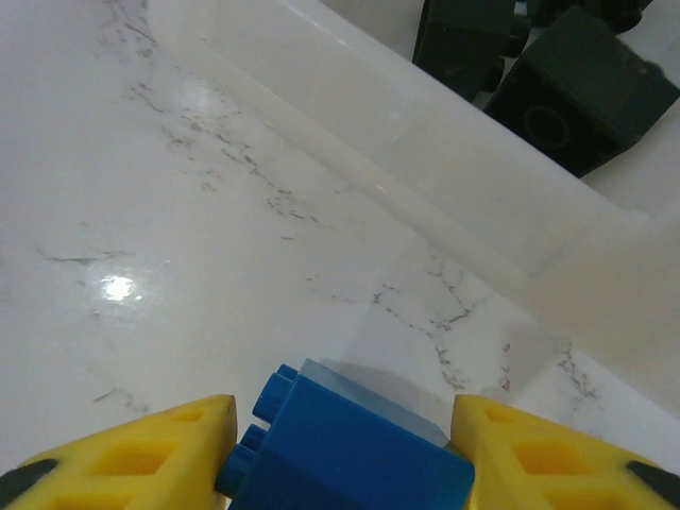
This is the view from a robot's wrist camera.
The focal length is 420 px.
| camera distance pixel column 628, row 418 minus the white tray seen at column 425, row 139 | 1.2 inches |
| camera distance the marble table seen at column 160, row 213 minus pixel column 562, row 87 | 1.2 inches |
| camera distance pixel column 174, row 394 minus pixel column 557, row 457 | 1.7 inches |
| camera distance pixel column 137, row 384 minus pixel column 254, row 486 | 1.6 inches |
